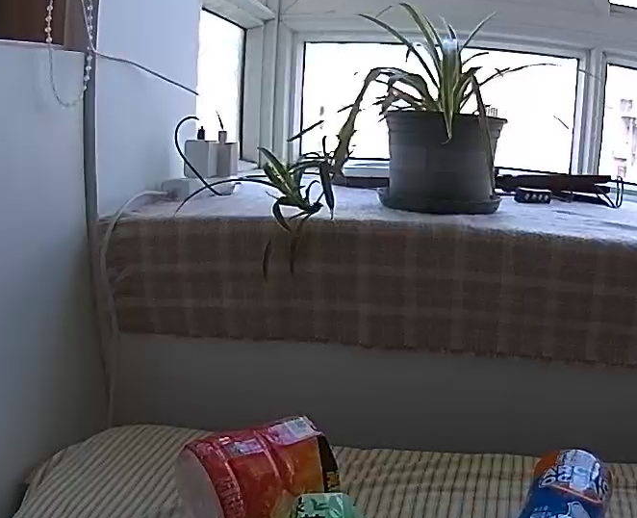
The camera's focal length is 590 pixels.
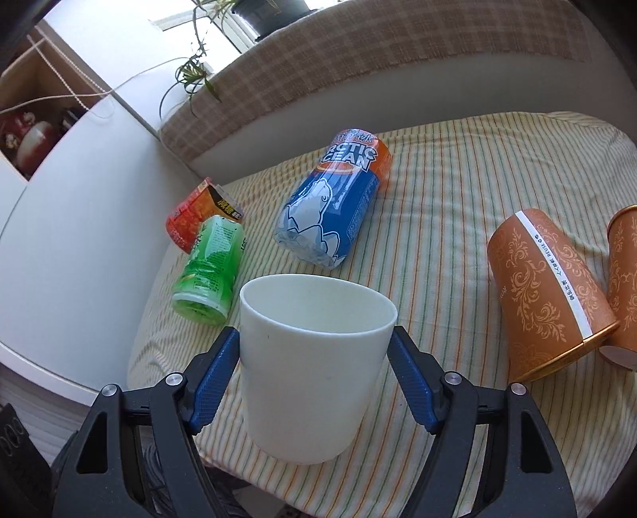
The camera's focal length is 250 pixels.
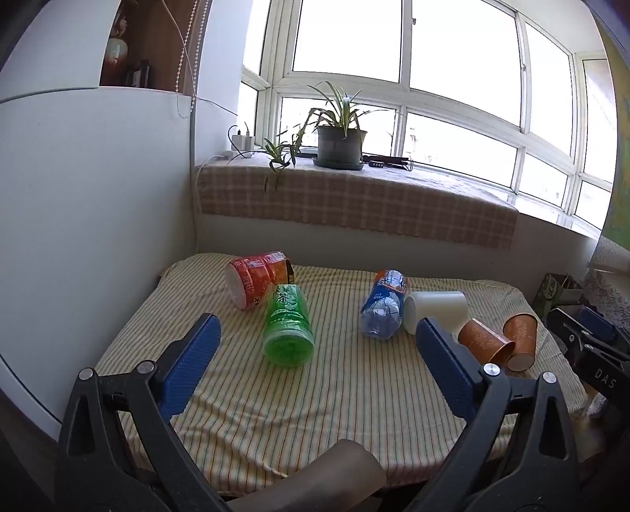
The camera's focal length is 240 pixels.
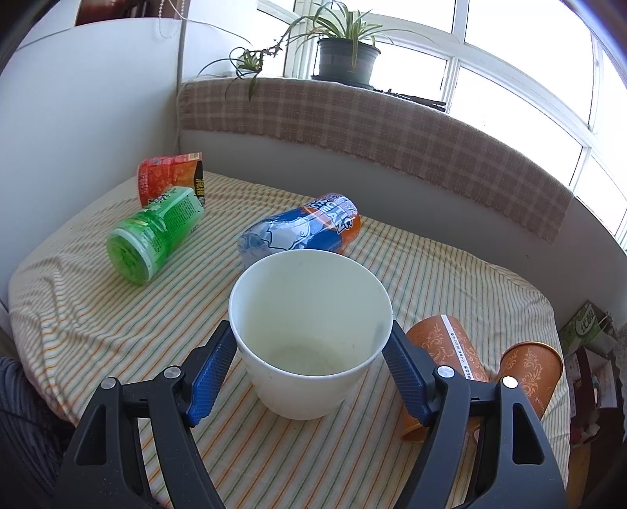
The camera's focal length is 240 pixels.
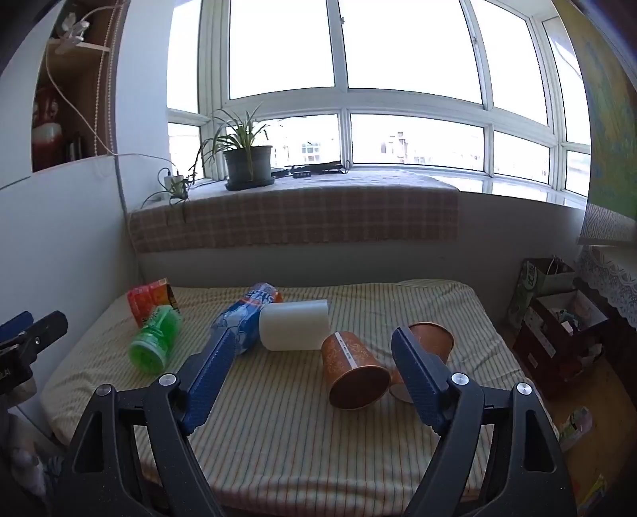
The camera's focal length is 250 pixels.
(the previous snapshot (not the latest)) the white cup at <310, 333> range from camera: 154 mm
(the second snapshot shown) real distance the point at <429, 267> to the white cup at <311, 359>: 125 mm
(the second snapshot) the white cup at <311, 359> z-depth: 80 mm
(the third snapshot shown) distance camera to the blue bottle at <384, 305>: 322 mm
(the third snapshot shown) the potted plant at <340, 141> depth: 589 mm
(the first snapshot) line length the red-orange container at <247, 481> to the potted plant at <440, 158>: 427 mm
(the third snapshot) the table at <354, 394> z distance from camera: 255 mm
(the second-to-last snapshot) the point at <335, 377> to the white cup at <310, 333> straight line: 76 mm
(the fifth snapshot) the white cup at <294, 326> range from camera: 311 mm
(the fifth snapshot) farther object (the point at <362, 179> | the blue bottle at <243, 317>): the point at <362, 179>
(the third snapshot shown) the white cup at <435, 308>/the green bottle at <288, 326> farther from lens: the white cup
